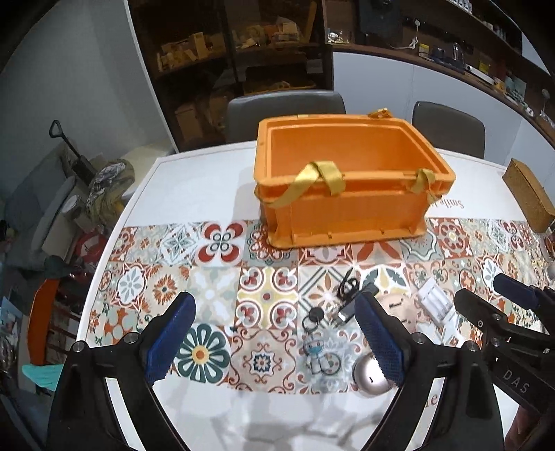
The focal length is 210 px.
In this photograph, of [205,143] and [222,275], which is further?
[205,143]

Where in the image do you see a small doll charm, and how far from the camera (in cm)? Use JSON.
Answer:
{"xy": [317, 350], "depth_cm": 23.5}

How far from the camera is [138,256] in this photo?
38.5cm

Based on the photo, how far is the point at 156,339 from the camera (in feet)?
0.227

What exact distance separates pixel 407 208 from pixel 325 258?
0.156m

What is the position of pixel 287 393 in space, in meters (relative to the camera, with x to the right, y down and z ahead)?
(0.016, 0.207, 0.226)

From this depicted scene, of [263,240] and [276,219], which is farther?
[263,240]

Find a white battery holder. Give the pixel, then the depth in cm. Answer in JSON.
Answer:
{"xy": [435, 305], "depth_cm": 25.2}

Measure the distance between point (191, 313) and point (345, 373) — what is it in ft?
0.774

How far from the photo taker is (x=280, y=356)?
25.7 cm

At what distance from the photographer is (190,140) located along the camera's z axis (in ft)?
3.643

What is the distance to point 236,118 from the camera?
0.578m

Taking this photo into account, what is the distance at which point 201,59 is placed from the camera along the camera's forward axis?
698 millimetres

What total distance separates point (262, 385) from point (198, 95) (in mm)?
1279

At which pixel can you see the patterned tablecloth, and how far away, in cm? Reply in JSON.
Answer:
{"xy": [156, 288], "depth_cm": 33.8}

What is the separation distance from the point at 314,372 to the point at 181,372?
193 mm

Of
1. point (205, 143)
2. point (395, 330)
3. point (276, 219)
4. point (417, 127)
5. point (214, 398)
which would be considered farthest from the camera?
point (205, 143)

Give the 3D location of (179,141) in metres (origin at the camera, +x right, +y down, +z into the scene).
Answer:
(-0.554, -0.549, 1.069)

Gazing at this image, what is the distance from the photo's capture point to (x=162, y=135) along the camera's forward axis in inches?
51.06

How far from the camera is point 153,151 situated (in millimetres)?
1212
